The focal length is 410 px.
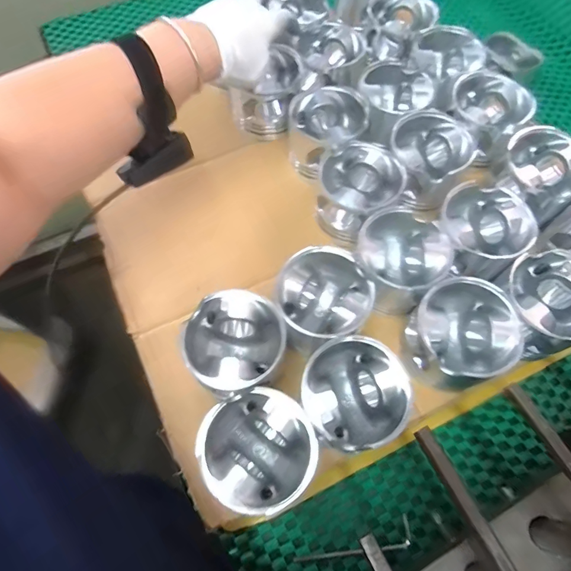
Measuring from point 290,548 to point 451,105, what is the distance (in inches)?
20.78

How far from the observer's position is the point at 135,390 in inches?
44.87

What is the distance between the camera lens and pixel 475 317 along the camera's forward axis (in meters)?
0.385

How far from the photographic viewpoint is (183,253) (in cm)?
46.0

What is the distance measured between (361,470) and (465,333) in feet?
0.644

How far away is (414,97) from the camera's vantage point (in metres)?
0.492

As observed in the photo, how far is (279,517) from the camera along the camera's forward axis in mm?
435

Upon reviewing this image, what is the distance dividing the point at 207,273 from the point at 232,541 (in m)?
0.281

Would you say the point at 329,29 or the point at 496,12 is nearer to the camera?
the point at 329,29

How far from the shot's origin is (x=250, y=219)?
1.541ft

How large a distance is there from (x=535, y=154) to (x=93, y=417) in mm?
1148

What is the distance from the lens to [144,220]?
1.587 feet

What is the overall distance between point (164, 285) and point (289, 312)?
0.496 ft

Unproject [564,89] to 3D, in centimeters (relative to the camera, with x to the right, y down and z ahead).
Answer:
(50.9, -35.7, 74.2)

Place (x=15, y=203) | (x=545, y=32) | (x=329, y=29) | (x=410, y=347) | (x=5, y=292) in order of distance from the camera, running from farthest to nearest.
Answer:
1. (x=5, y=292)
2. (x=545, y=32)
3. (x=329, y=29)
4. (x=410, y=347)
5. (x=15, y=203)

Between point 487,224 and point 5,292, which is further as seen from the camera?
point 5,292

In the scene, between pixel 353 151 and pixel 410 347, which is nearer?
pixel 410 347

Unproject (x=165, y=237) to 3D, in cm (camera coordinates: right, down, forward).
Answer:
(-13.9, -5.6, 47.1)

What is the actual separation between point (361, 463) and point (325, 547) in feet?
0.294

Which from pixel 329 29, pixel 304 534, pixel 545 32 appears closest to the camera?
pixel 304 534

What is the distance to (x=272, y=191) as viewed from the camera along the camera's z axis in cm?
49.1

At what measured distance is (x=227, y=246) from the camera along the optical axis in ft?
1.506

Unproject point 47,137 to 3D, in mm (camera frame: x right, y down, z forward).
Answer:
(-170, -106, 291)
